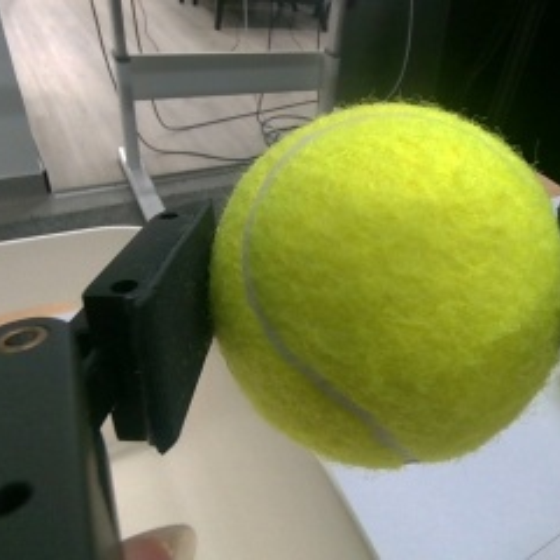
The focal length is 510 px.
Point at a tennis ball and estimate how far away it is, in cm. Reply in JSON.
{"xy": [390, 264], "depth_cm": 8.2}
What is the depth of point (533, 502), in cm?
31.5
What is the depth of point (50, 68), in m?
2.420
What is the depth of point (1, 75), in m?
1.416
